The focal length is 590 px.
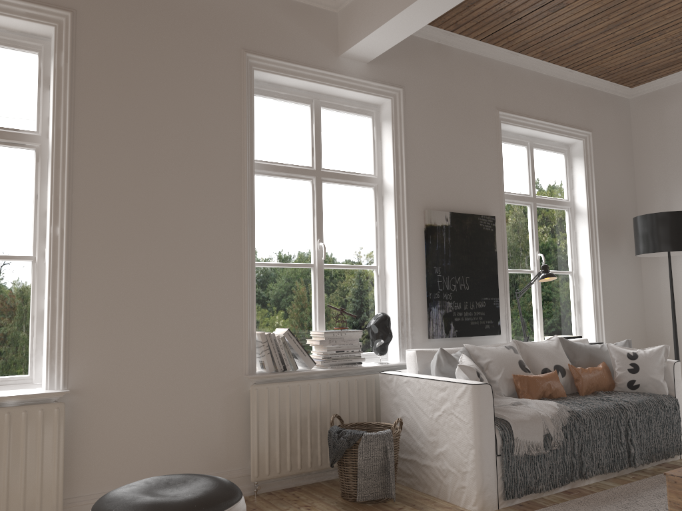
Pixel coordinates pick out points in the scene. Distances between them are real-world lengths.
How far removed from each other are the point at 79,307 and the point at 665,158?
5093mm

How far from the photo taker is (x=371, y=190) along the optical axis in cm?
425

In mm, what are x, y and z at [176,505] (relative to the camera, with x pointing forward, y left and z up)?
(1846, 515, -782)

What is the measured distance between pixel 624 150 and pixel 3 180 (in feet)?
17.0

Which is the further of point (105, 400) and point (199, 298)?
point (199, 298)

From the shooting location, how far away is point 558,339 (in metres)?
4.21

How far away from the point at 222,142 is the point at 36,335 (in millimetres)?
1437

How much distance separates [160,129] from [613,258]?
4.13 meters

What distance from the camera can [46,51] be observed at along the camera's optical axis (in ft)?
10.3

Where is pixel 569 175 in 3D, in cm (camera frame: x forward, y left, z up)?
(542, -210, 74)

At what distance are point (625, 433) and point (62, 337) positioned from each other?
323 centimetres

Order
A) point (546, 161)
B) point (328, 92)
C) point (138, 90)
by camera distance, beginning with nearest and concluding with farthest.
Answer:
1. point (138, 90)
2. point (328, 92)
3. point (546, 161)

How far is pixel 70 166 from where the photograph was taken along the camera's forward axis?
2993 mm

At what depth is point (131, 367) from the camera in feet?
10.1

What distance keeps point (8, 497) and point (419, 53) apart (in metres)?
3.71

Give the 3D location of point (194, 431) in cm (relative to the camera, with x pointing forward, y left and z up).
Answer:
(320, 80, -96)

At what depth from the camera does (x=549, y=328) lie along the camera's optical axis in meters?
5.13

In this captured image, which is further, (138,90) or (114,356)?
(138,90)

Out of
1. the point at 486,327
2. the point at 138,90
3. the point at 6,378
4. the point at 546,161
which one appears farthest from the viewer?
the point at 546,161

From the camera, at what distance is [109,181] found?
10.1ft

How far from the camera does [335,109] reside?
413 centimetres

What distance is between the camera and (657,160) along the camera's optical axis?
216 inches

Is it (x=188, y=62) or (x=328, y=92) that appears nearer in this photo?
(x=188, y=62)
